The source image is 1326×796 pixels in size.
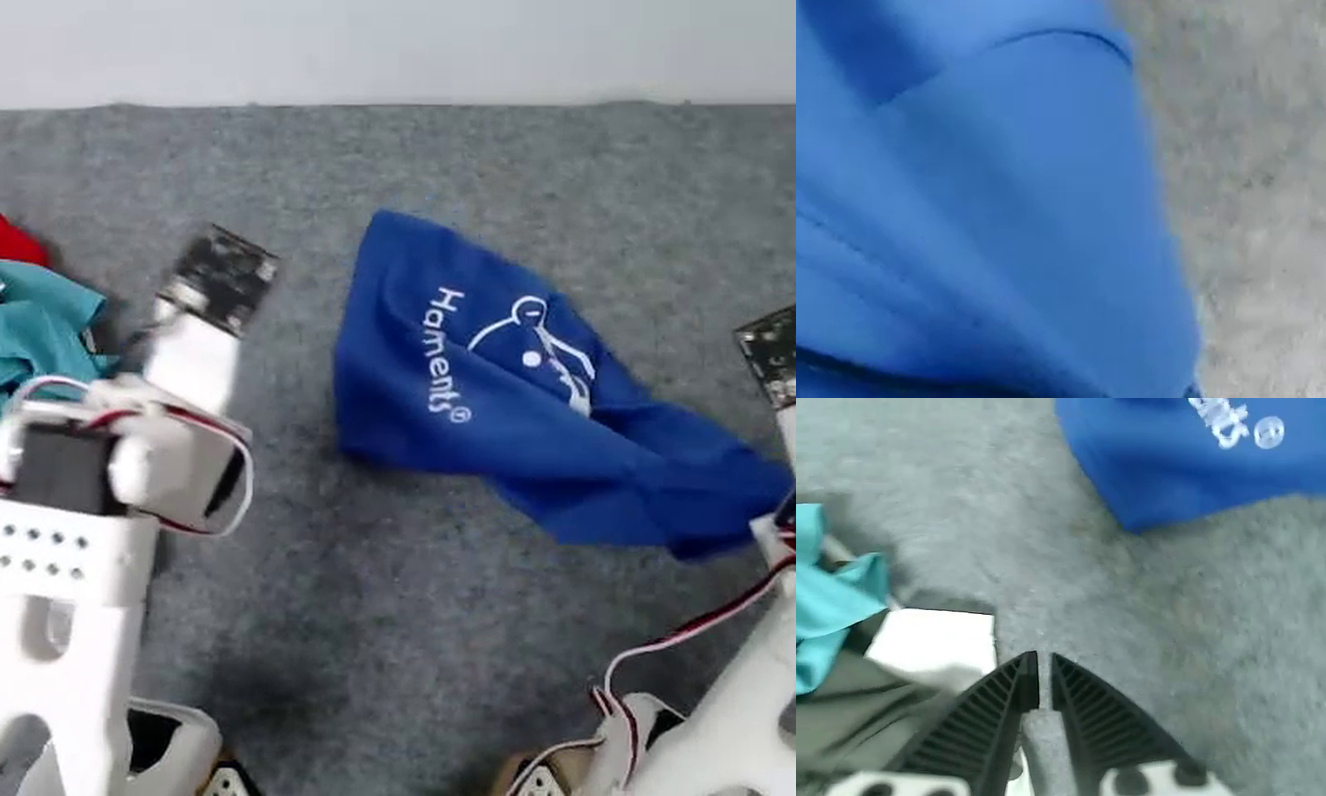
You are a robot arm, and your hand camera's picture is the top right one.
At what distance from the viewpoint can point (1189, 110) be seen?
27.5 centimetres

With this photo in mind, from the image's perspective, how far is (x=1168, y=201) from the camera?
0.903 feet

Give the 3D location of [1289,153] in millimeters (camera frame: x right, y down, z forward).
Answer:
(79, -16, 285)

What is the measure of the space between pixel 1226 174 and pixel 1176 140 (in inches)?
0.84

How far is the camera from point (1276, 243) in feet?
0.940

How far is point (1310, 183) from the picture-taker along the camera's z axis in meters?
0.288

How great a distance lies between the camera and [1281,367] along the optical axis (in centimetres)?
29.1

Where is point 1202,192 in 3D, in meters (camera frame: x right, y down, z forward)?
(0.047, -0.002, 0.278)

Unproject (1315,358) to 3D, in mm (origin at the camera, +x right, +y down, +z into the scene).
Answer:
(92, 58, 294)

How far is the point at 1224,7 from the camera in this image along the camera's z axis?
27.6cm

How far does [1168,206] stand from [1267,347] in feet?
0.209

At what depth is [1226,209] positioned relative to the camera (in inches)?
11.06

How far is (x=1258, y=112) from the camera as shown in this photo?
0.282m

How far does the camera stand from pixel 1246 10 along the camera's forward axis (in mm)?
278
